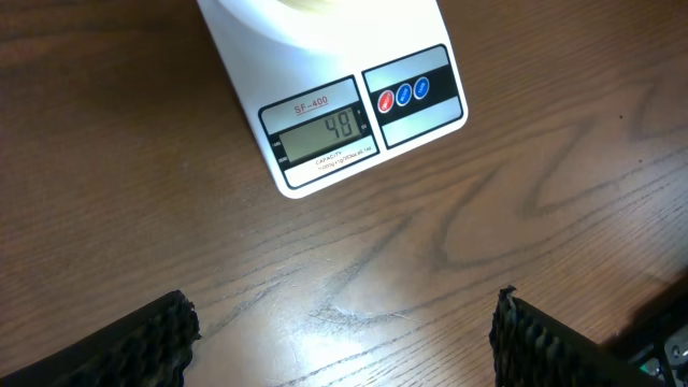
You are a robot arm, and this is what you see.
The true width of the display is 0.7in.
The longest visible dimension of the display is 2.0in.
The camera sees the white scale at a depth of 8.9in.
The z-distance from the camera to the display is 9.1in.
